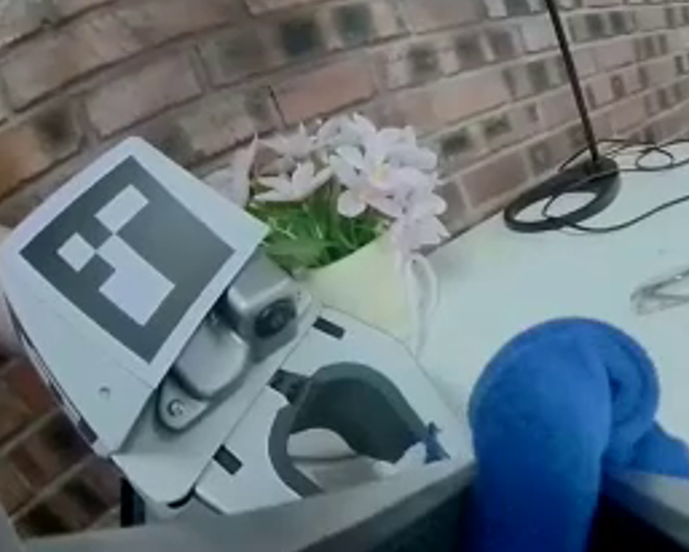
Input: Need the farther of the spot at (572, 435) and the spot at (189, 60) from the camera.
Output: The spot at (189, 60)
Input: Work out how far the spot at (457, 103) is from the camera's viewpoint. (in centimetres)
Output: ~49.6 cm
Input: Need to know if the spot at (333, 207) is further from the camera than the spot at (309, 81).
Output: No
